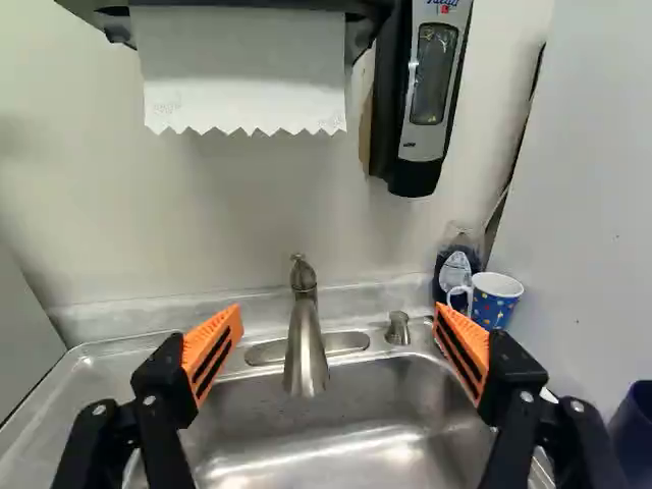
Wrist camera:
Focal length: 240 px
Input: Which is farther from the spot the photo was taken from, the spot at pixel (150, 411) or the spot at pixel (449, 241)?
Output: spot at pixel (449, 241)
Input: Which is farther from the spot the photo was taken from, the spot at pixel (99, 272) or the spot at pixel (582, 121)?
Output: spot at pixel (99, 272)
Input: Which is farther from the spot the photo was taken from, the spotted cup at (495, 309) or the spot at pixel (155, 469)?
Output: spotted cup at (495, 309)
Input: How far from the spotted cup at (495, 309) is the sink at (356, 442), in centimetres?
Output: 40.5
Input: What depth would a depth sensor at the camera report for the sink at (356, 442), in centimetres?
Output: 52.4
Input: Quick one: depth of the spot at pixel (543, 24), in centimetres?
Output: 41.3
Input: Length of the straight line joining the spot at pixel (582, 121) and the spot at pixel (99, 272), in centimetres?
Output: 88.4
